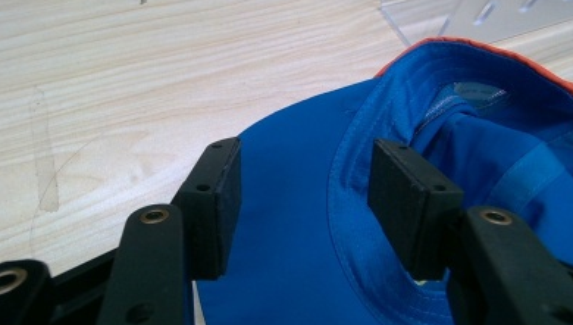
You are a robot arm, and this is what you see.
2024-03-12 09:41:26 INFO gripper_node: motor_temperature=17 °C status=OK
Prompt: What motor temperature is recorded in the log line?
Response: The recorded motor temperature is 17 °C.

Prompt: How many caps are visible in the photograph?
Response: There is one cap visible in the photograph.

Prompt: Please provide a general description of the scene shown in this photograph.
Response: A blue fabric cap with orange edging rests on a pale surface with a wood-grain pattern. Two black gripper fingers extend into the view from the lower edge, in front of the cap. Part of a clear, transparent object with slots is visible at the upper right.

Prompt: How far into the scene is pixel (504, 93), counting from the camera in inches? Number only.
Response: 8.0

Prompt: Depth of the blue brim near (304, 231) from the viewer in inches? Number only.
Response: 6.4

